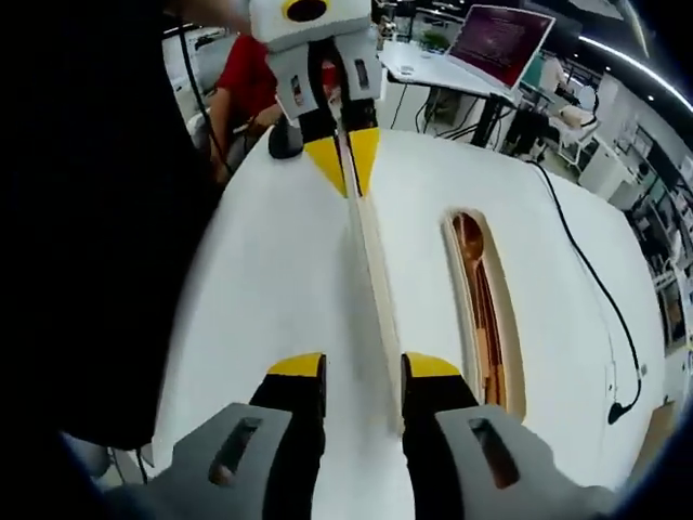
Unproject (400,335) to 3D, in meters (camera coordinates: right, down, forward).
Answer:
(0.036, 0.069, 0.184)

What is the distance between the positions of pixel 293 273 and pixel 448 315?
0.492 ft

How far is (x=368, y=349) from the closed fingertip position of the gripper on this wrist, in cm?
5.4

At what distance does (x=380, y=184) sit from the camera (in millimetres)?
287

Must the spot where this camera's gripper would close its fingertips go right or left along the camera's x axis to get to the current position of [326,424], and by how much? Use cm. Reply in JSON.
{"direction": "left", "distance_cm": 3.5}

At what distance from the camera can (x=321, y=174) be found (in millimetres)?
293

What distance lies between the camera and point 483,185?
0.31 m

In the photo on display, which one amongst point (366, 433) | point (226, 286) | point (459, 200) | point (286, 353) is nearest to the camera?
point (366, 433)

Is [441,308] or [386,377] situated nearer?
[386,377]

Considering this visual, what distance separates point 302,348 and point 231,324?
7.1 centimetres

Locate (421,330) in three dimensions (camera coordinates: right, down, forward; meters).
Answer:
(0.056, 0.066, 0.185)

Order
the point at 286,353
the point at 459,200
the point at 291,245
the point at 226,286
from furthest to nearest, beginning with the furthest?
1. the point at 459,200
2. the point at 291,245
3. the point at 226,286
4. the point at 286,353

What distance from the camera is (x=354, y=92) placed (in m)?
0.13

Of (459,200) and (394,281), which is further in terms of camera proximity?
(459,200)

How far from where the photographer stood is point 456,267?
0.701 feet

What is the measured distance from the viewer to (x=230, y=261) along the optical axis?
0.21 m

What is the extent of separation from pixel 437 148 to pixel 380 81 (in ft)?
0.89

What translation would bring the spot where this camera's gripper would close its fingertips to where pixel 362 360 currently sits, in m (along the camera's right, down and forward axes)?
(-0.008, 0.030, 0.043)

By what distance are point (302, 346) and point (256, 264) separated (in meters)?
0.09

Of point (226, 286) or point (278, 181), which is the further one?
point (278, 181)

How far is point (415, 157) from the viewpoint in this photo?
33.2cm

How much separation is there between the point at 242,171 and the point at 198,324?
0.23 m

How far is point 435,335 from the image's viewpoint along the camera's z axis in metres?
0.18

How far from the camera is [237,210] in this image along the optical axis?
0.25 metres

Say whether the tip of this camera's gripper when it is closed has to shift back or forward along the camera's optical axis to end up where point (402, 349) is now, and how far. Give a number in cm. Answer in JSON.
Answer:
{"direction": "forward", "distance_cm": 4.9}

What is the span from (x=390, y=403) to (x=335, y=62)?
0.865 feet

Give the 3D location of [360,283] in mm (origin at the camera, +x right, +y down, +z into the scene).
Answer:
(2, 27, 210)
